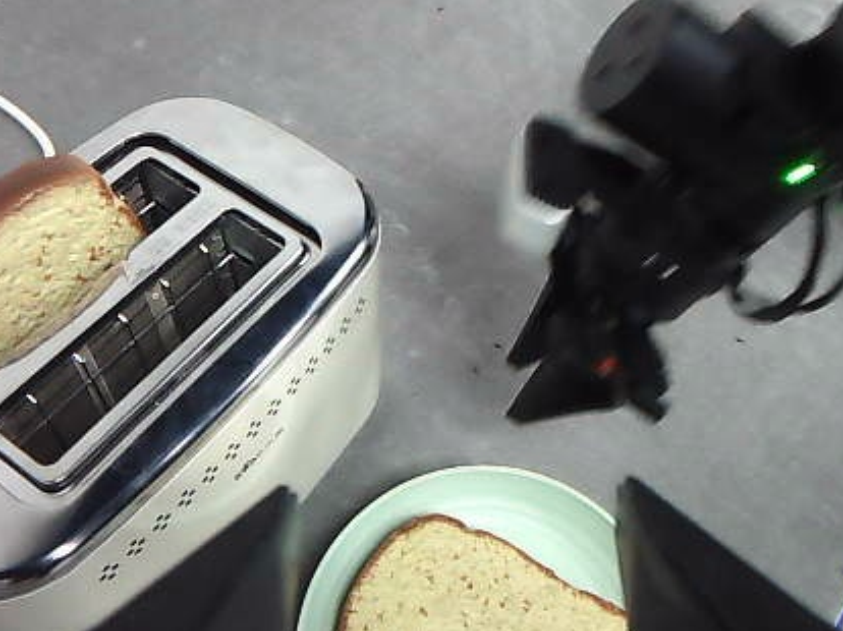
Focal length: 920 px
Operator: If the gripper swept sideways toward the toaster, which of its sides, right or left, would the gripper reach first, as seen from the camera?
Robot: right
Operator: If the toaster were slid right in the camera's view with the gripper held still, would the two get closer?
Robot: yes
